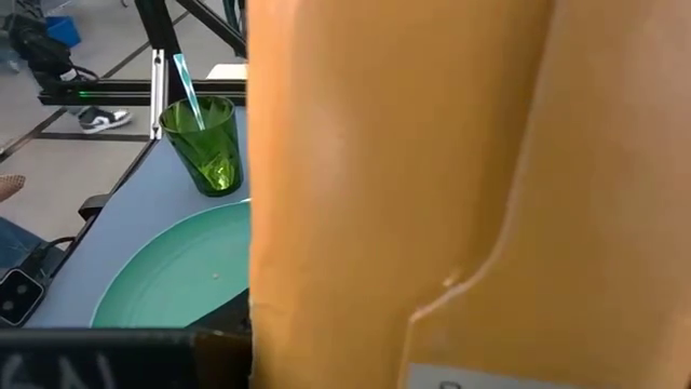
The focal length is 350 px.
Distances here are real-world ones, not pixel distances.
The direct distance between point (353,319) and point (186,232) works out to 37 cm.
From the viewpoint of this photo, point (577,305) is 5 cm away.
Point (9,42) and point (228,138) are 47 cm apart.
Of the two, point (160,276) and point (228,138), the one nearest the camera is point (160,276).
The direct distance between point (160,276) and point (310,235) works out to 36 cm.
From the lens, point (186,232) is about 38 cm away.
Compared with point (310,235), point (9,42) is farther from the lens by 50 cm.
